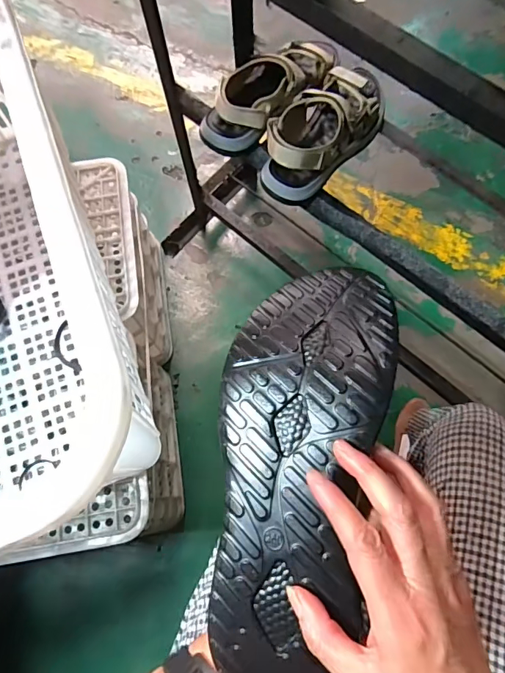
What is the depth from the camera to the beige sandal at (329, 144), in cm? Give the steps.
Edges: (262, 186), (376, 79)
True size across the line of sight ≈ 23.5 cm
Size in the image = √((376 − 262)² + (186 − 79)²) = 156 px
Focal length ≈ 450 px
Distance from the camera = focal length × true size ÷ size in the image = 450 × 23.5 ÷ 156 = 67.8 cm
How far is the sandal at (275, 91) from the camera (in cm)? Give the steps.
Edges: (212, 150), (327, 42)
True size across the line of sight ≈ 24.5 cm
Size in the image = √((327 − 212)² + (150 − 42)²) = 158 px
Distance from the camera = focal length × true size ÷ size in the image = 450 × 24.5 ÷ 158 = 69.8 cm
